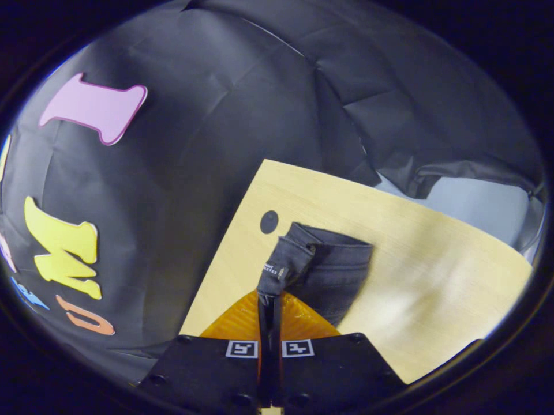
> Which is closer to the camera if you compare the spot at (322, 206) and the table @ (416, 276)?
table @ (416, 276)
> Order the spot at (385, 111) and the spot at (135, 268) by distance to the camera: which is closest?
spot at (135, 268)
> Need the closer of the spot at (242, 215) and the spot at (175, 218) to the camera.
spot at (175, 218)
> How far away from the viewer does the spot at (205, 158) sit, in cm? No need to be exact.
42
> Can you estimate how far the table @ (416, 276) is from the spot at (142, 239), in cm? No need to be exact.
58
> what depth is the spot at (142, 239) at
Use cm. No need to be exact.
38
> In the actual world, the spot at (242, 215) is how far from the spot at (135, 268), in cm? No need to be exact.
37
